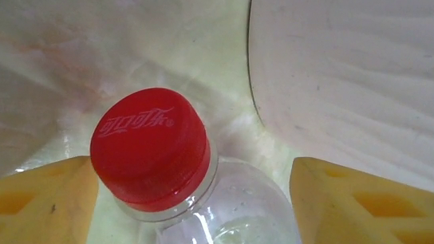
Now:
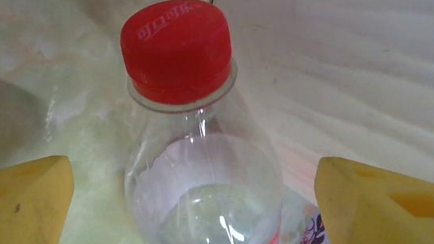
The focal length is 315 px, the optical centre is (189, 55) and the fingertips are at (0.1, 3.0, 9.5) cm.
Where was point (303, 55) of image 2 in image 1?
[342, 63]
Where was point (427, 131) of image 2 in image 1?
out of view
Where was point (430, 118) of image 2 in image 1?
out of view
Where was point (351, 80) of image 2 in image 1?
[393, 86]
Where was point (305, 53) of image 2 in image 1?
[343, 60]
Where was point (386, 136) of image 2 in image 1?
out of view
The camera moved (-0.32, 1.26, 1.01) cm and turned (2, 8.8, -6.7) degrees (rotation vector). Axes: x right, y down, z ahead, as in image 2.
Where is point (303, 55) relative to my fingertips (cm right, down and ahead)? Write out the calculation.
Match in image 1: (342, 63)
Lens distortion: small
Without the rotation = (342, 63) rotated by (-2, -8.8, 6.7) degrees = (284, 87)
Parallax in y = 87 - 55 = 32 px
Pixels from centre = 87 - 55 = 32 px
Depth = (focal length · move down - pixels from centre · move ahead) / parallax = (315 · 1.26 - 32 · 1.01) / 32 = (396.9 - 32.32) / 32 = 364.58 / 32 = 11.4 cm
Right of the camera = (x - centre x) · depth / focal length = (303 - 189) · 11.4 / 315 = 4.1 cm
Down from the camera = (y - centre y) · depth / focal length = (55 - 55) · 11.4 / 315 = 0.0 cm
From the fingertips = (right, down, depth) - fingertips = (4.1, 0.0, 11.4) - (0.1, 3.0, 9.5) = (4.0, -3.0, 1.9) cm
Is that point where the fingertips would close? no
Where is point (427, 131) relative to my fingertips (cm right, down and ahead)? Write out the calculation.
Match in image 1: out of view, so can't triangulate
Depth by eye ≈ 8.7 cm
Right of the camera = (x - centre x) · depth / focal length = (427 - 189) · 8.7 / 315 = 6.6 cm
Down from the camera = (y - centre y) · depth / focal length = (131 - 55) · 8.7 / 315 = 2.1 cm
From the fingertips = (right, down, depth) - fingertips = (6.6, 2.1, 8.7) - (0.1, 3.0, 9.5) = (6.5, -0.9, -0.8) cm
Is that point where the fingertips would close? no
